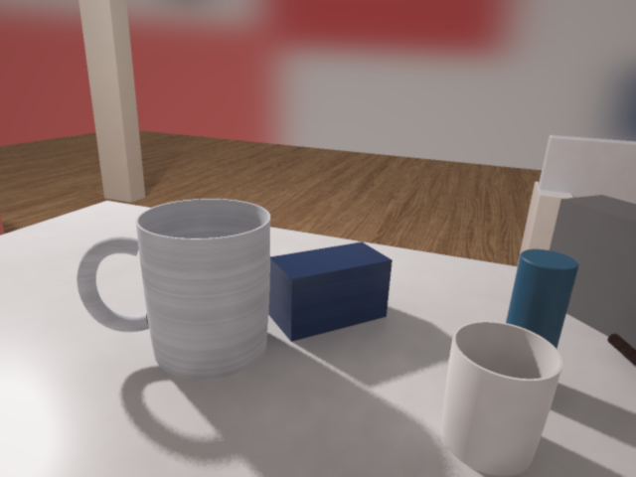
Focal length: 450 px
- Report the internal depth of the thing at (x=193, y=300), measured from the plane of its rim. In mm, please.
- 84 millimeters.
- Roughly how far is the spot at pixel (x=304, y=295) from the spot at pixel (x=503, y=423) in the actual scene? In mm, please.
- 138 millimeters.
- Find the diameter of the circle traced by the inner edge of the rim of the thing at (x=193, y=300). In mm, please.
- 73 millimeters.
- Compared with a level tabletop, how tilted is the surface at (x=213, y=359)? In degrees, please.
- 87°.
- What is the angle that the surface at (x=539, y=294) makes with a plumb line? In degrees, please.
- 0°.
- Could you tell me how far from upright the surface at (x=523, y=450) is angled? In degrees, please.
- 3°.
